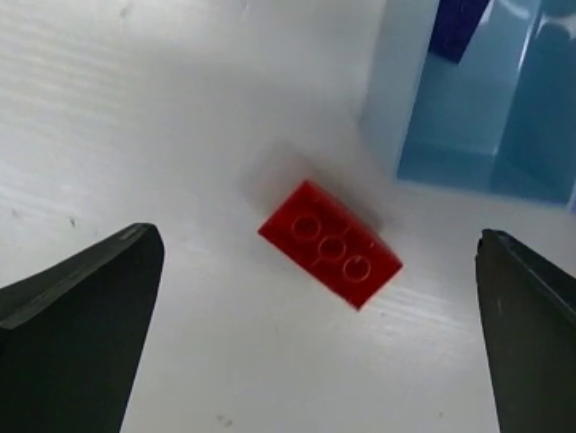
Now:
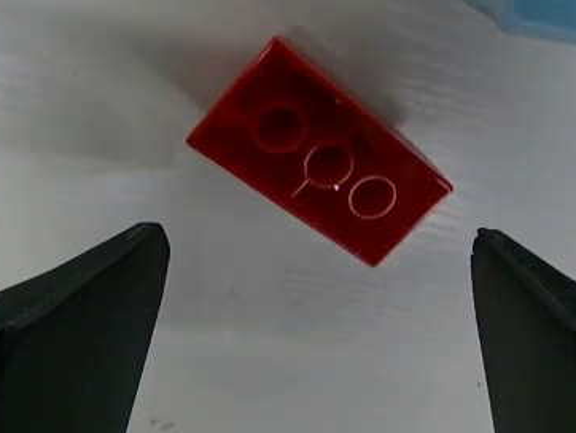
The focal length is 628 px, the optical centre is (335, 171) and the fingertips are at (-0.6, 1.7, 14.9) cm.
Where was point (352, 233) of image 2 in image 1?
[345, 289]
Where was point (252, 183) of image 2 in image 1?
[290, 256]
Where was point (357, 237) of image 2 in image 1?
[348, 292]
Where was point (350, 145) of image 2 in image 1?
[344, 239]
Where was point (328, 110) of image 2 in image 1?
[332, 219]
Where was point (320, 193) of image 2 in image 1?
[327, 265]
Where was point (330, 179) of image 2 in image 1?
[332, 256]
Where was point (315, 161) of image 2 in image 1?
[324, 246]
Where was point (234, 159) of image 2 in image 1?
[281, 242]
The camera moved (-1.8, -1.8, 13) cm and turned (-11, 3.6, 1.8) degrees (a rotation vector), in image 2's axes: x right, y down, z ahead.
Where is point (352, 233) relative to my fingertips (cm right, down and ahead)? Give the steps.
In image 1: (345, 289)
Lens distortion: small
With the camera's turn undone = (345, 289) rotated by (11, -3.6, -1.8) degrees = (307, 167)
Disparity in y = 167 - 233 = -66 px
Pixels from centre = 167 - 171 = -4 px
Depth = (focal length × move down - pixels from centre × move ahead) / disparity = (628 × (-1.8) - (-4) × 13) / (-66) = (-1130.4 - (-52)) / (-66) = -1078.4 / (-66) = 16.3 cm
Right of the camera = (x - centre x) × depth / focal length = (352 - 335) × 16.3 / 628 = 0.4 cm
Down from the camera = (y - centre y) × depth / focal length = (233 - 171) × 16.3 / 628 = 1.6 cm
Offset = (right, down, depth) - fingertips = (0.4, 1.6, 16.3) - (-0.6, 1.7, 14.9) = (1.0, -0.1, 1.4) cm
If I closed now, would that point be between the fingertips? maybe
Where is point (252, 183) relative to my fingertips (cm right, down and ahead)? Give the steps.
In image 1: (290, 256)
Lens distortion: small
With the camera's turn undone = (290, 256) rotated by (11, -3.6, -1.8) degrees = (251, 137)
Disparity in y = 137 - 183 = -46 px
Pixels from centre = 137 - 171 = -34 px
Depth = (focal length × move down - pixels from centre × move ahead) / disparity = (628 × (-1.8) - (-34) × 13) / (-46) = (-1130.4 - (-442)) / (-46) = -688.4 / (-46) = 15.0 cm
Right of the camera = (x - centre x) × depth / focal length = (252 - 335) × 15.0 / 628 = -2.0 cm
Down from the camera = (y - centre y) × depth / focal length = (183 - 171) × 15.0 / 628 = 0.3 cm
Offset = (right, down, depth) - fingertips = (-2.0, 0.3, 15.0) - (-0.6, 1.7, 14.9) = (-1.4, -1.4, 0.1) cm
If I closed now, would that point be between the fingertips? maybe
